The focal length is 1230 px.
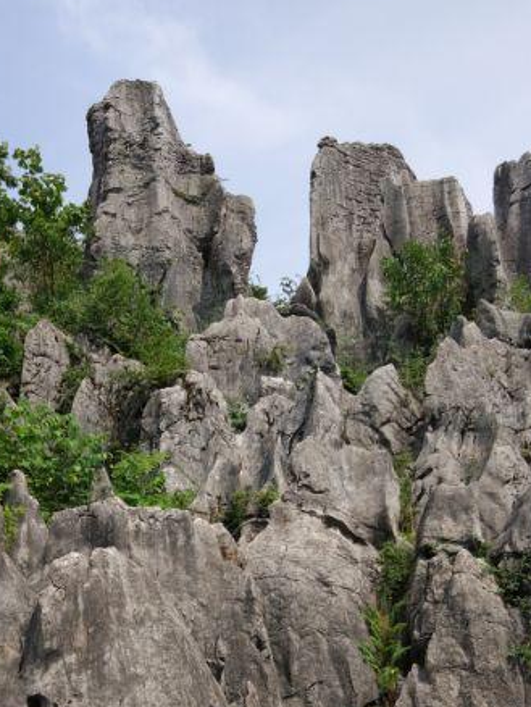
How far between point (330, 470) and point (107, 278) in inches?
322

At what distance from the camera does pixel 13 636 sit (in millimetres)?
9814

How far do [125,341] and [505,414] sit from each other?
683cm

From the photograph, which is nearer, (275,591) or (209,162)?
(275,591)

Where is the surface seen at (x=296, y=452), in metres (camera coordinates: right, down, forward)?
(0.41, 1.32, 16.41)

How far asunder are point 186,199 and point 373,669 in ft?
65.4

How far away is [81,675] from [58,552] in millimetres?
2552

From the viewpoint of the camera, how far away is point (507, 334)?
2256cm

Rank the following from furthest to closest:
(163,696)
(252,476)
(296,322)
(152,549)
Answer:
1. (296,322)
2. (252,476)
3. (152,549)
4. (163,696)

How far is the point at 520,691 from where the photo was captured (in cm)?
1273

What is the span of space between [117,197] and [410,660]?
19502 mm

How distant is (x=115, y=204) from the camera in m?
30.4

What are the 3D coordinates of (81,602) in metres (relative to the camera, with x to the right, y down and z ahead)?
(-1.40, 1.89, 9.24)

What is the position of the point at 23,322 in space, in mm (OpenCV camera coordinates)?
(-4110, -525, 21080)

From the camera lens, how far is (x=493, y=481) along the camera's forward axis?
643 inches

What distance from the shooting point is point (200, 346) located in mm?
22371

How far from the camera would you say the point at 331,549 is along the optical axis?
45.8ft

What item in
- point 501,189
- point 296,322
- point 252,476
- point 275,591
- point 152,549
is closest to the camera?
point 152,549

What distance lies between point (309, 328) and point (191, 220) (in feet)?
24.9

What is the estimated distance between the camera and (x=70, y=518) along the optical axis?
37.8ft

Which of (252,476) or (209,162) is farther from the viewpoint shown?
(209,162)

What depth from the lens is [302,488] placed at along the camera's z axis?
15638mm
